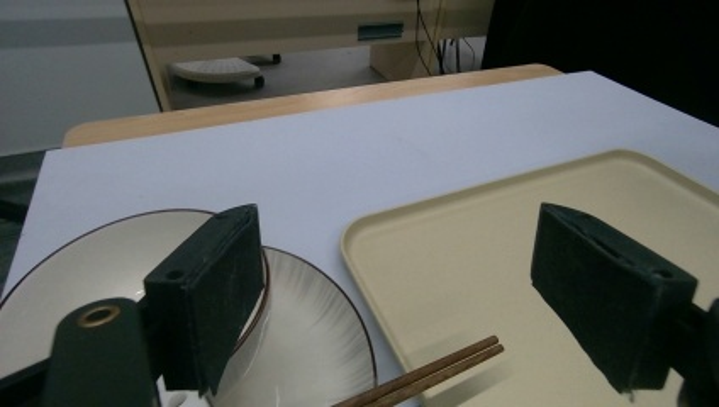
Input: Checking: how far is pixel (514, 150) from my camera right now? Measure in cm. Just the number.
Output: 42.3
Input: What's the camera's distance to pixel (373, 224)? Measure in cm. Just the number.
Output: 30.9
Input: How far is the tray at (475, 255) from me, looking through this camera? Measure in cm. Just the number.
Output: 29.4
